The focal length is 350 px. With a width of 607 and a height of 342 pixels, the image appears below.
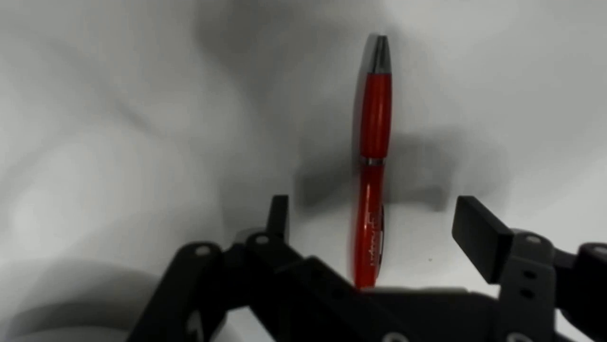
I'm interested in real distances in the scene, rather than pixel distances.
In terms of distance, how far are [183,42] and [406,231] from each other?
0.457ft

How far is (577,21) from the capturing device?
15.2 cm

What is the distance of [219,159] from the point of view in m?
0.162

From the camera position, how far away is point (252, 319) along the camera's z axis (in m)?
0.197

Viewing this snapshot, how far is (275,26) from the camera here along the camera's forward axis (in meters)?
0.142

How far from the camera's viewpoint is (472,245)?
0.477 feet

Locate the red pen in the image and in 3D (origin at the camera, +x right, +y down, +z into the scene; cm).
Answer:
[376, 119], at (3.1, -2.3, 15.1)

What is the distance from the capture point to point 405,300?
9.2cm

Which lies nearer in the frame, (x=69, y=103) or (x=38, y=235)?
(x=69, y=103)

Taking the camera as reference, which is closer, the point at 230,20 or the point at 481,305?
the point at 481,305

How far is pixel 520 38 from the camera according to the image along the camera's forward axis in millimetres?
152

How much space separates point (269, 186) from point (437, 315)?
0.100 metres

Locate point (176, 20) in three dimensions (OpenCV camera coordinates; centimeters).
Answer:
(-5.1, -6.1, 13.9)

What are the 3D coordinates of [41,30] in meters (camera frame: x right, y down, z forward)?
(-0.103, -0.056, 0.136)

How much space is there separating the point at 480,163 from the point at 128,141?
0.167m

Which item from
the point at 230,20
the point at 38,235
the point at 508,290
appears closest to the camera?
the point at 508,290

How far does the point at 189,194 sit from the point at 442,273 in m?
0.144

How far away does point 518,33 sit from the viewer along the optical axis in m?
0.152
